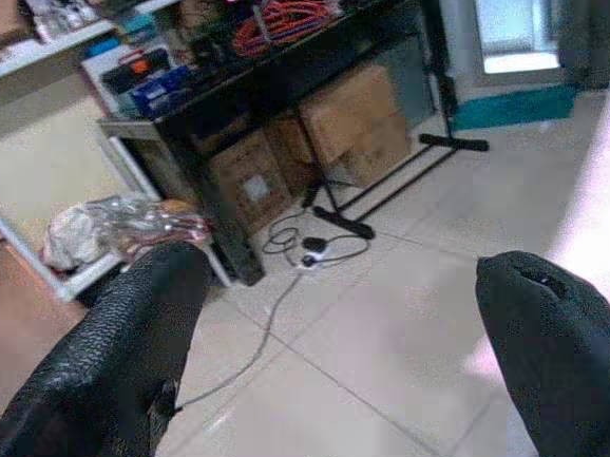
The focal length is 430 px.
<question>What is the direct line distance between the spot at pixel (x=556, y=267) and the spot at pixel (x=117, y=321)? I need it in centimeters. Just the number.</question>
<answer>7.8</answer>
<question>Give the depth of the spot at pixel (x=269, y=373) relative to the camera. I need it in centimeters. Just the number.</question>
<answer>124.0</answer>
<question>Which of the two, the spot at pixel (x=96, y=312) or the spot at pixel (x=261, y=360), is further from the camera?</question>
<answer>spot at pixel (x=261, y=360)</answer>
<question>Give an estimate of the distance between the spot at pixel (x=261, y=360) and the spot at pixel (x=161, y=416). I need it in centimeters. Just the number.</question>
<answer>128.0</answer>
<question>camera to the spot at pixel (x=117, y=321) distance pls
I need it in centimeters. Just the number.</question>
<answer>6.6</answer>
<question>What's the camera depth reading for the spot at pixel (x=161, y=416)? I need it in centimeters. Just the number.</question>
<answer>7.3</answer>
